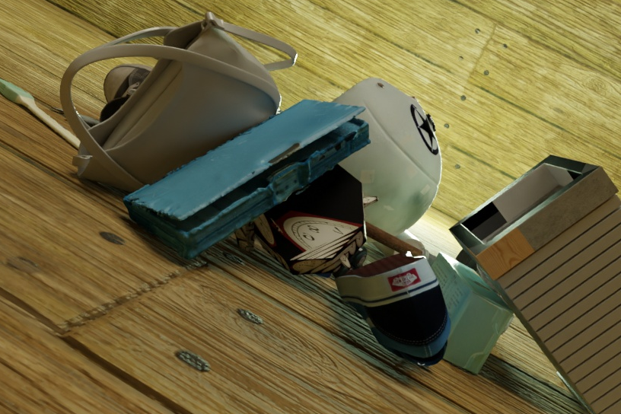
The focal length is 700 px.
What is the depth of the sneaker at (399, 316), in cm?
65.6
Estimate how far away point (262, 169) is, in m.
0.608
